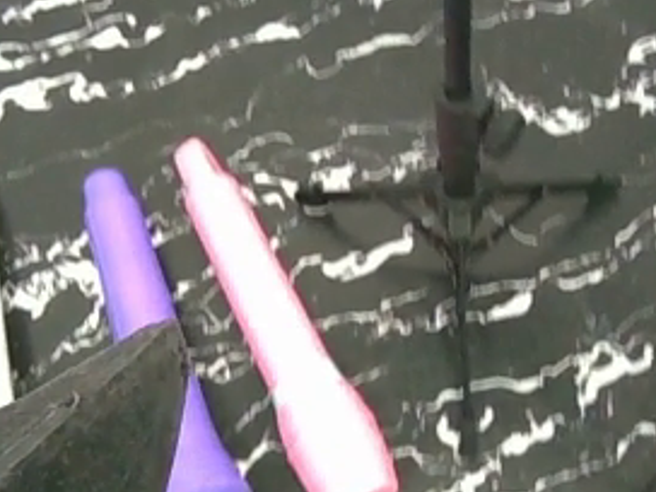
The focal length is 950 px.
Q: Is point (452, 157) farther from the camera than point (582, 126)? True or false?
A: false
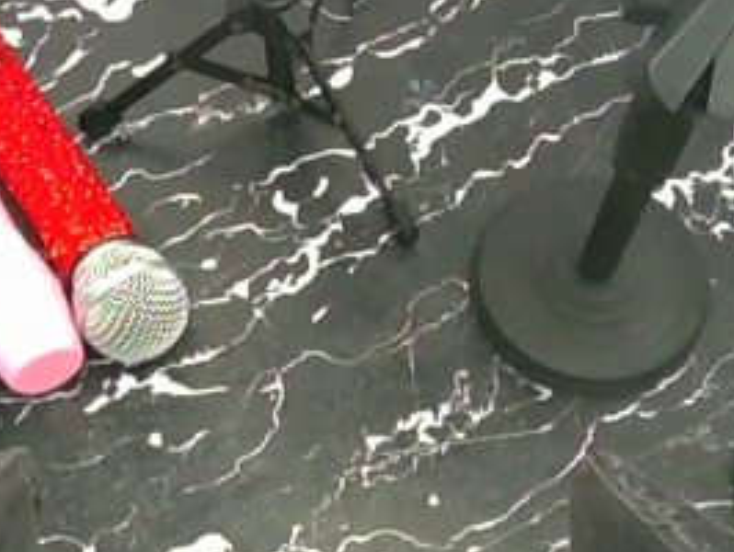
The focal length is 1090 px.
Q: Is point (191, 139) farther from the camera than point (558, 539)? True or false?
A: true
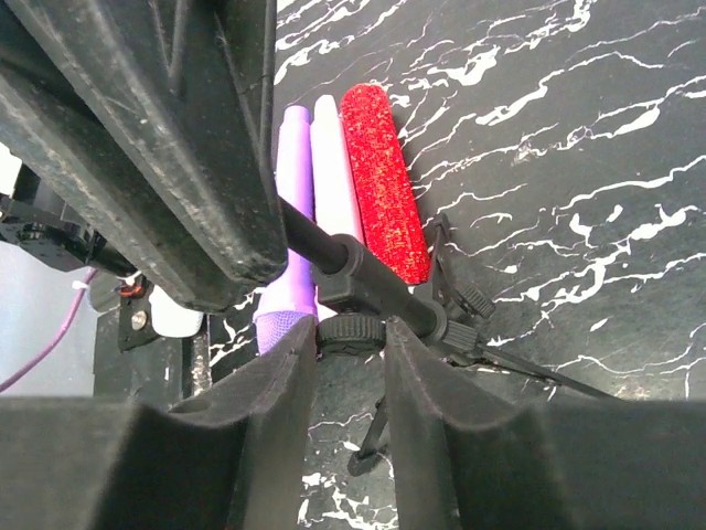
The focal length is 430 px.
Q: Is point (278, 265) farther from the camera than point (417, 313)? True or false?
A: false
